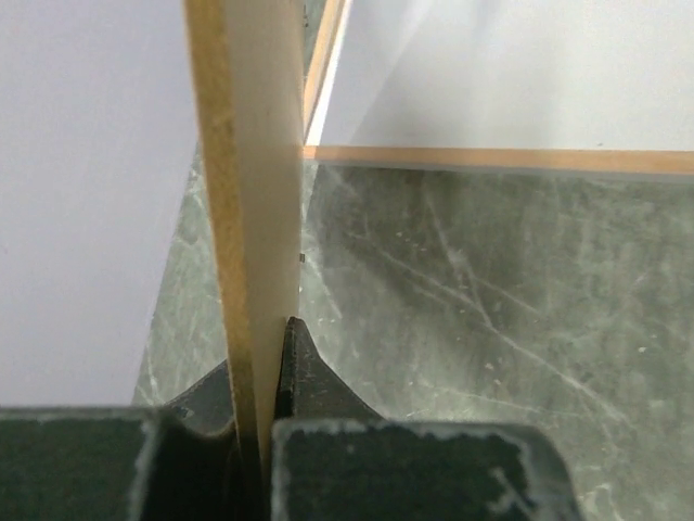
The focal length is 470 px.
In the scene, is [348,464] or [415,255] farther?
[415,255]

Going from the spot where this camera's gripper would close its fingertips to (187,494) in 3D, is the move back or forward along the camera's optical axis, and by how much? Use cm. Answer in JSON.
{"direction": "back", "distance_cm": 10.9}

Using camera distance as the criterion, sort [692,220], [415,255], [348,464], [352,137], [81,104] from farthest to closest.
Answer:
[81,104] → [352,137] → [415,255] → [692,220] → [348,464]

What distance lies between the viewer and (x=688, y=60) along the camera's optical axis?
33.9 centimetres

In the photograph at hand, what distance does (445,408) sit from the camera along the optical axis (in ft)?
1.303

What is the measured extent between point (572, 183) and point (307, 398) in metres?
0.351

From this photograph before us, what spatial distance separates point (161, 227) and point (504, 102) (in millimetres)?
490

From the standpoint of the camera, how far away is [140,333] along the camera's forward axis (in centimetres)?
67.4

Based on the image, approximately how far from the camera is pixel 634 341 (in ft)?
1.082

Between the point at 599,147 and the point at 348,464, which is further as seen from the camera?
the point at 599,147

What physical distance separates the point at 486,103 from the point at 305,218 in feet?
0.717

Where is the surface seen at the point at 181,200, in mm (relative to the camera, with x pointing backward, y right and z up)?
(-683, -249, 90)

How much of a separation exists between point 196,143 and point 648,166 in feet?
1.876

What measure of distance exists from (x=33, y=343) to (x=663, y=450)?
0.648 meters

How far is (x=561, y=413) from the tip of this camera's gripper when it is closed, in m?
0.279

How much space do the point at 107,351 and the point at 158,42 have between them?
0.436m

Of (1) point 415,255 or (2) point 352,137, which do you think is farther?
(2) point 352,137

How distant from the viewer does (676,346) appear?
316 millimetres

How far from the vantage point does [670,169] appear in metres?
0.321

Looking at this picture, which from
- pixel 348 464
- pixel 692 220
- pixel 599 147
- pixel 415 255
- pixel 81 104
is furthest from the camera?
pixel 81 104

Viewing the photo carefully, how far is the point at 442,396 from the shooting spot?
1.311 ft

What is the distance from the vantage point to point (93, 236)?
59.4 cm

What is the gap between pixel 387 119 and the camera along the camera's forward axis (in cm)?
48.3

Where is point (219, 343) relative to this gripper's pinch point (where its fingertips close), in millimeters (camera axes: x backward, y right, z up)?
(-432, -142, -86)

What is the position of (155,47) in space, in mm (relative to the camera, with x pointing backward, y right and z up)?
(-615, -261, 291)

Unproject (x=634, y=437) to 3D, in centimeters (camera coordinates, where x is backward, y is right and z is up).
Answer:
(-32.1, 18.7, -11.6)

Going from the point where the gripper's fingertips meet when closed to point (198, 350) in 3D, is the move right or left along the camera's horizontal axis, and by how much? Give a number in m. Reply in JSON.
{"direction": "left", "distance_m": 0.176}
